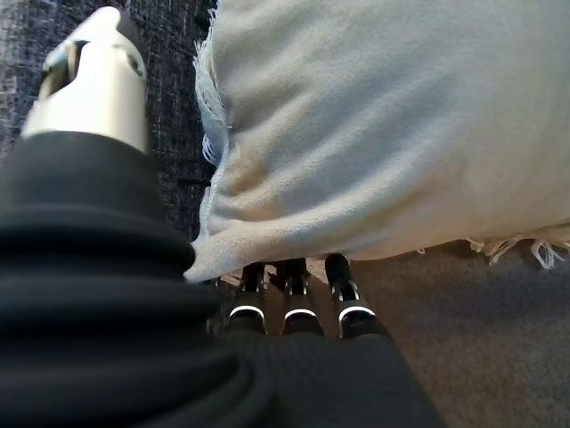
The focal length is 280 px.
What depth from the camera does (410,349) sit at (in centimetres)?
33.3

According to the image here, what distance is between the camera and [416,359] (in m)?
0.33

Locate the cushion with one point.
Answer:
[401, 125]

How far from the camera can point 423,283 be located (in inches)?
12.93

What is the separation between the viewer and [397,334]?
0.34 metres

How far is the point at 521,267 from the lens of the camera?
0.921ft

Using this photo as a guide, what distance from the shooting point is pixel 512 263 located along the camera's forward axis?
28.6 centimetres

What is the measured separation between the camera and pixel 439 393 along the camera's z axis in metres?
0.31
